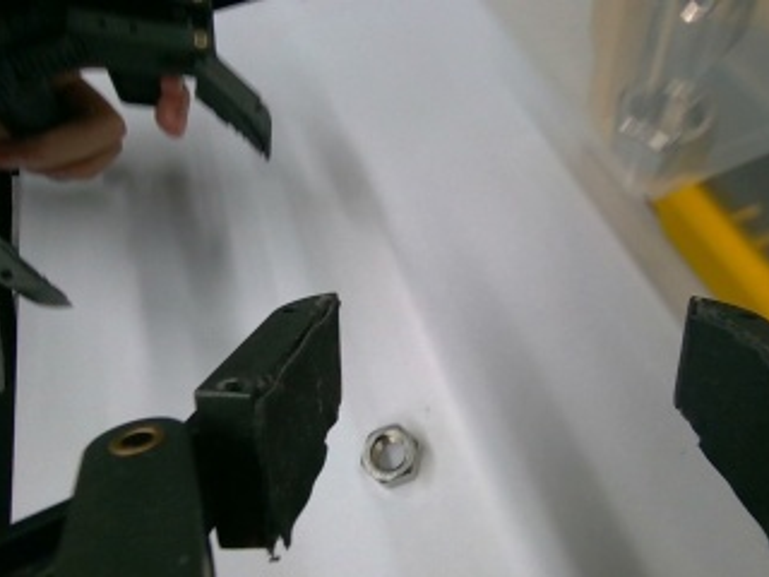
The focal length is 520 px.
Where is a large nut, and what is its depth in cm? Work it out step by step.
Location: (390, 460)
Edge pixels: (370, 434), (413, 477)
Size in pixels = √((413 − 370)² + (477 − 434)²) = 61 px
Real size ≈ 2.3 cm
Distance = focal length × real size / size in pixels = 520 × 2.3 / 61 = 19.6 cm
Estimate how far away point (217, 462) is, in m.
0.068
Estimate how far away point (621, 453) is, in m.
0.205
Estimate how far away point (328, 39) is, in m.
0.359
